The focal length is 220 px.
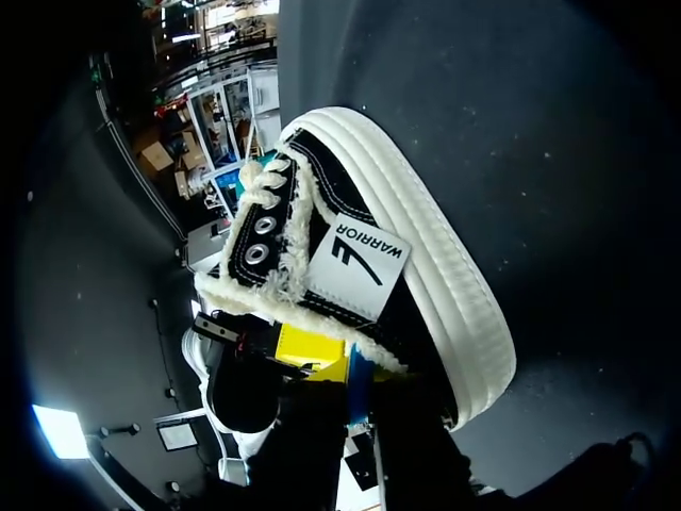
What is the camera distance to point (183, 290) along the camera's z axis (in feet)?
9.623

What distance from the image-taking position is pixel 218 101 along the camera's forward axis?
1.490 meters

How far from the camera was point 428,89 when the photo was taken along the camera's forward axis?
7.1 centimetres

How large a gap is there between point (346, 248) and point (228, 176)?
3.117m

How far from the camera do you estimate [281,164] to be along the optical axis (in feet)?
0.425

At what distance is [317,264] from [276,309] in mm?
24

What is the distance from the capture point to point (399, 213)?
9.6cm

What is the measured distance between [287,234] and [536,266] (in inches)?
4.07

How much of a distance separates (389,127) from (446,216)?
62mm

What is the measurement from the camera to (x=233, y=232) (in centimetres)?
10.0

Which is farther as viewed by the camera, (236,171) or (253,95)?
(236,171)

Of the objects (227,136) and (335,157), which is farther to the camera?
(227,136)

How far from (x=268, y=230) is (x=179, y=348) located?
3.824 metres

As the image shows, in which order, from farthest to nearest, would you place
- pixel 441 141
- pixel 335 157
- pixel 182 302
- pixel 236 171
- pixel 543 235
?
1. pixel 182 302
2. pixel 236 171
3. pixel 335 157
4. pixel 441 141
5. pixel 543 235

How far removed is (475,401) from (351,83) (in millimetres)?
199

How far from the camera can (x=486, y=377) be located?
6.7cm

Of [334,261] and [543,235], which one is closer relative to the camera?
[543,235]

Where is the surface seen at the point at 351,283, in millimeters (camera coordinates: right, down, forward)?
(-1, 5, 84)

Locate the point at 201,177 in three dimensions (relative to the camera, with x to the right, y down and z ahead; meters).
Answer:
(-1.915, -1.172, 2.122)

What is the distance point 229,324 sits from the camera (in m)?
0.164

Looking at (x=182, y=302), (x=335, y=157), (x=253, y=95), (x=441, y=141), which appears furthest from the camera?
(x=182, y=302)

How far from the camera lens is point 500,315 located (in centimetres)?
7.3

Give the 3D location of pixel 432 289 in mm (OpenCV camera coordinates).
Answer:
(29, 7, 81)
